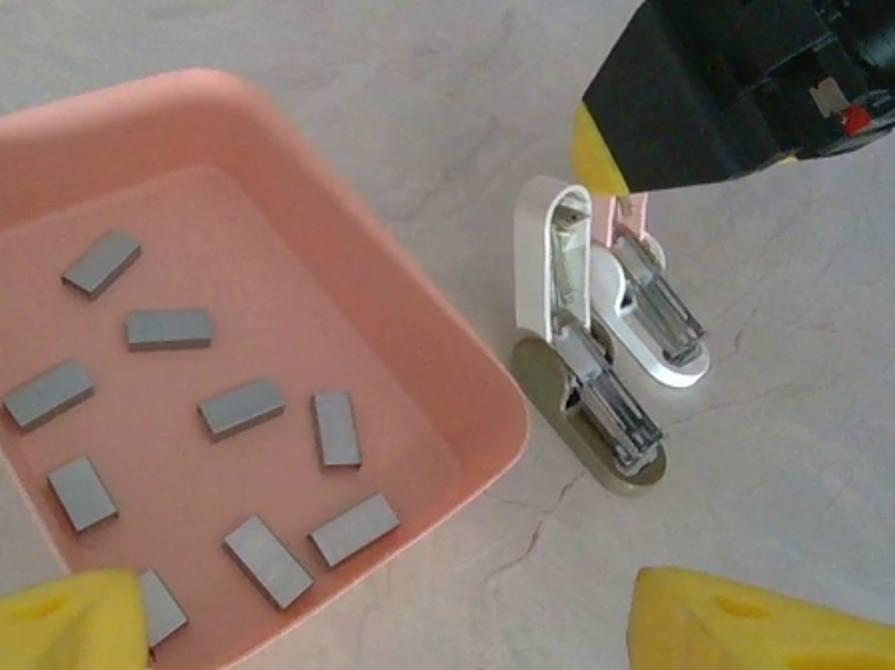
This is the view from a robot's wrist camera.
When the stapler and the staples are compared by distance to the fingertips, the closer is the staples.
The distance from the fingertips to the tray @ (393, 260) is 170 millimeters.
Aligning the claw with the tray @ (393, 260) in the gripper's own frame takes 4 millimeters right and 24 millimeters down.
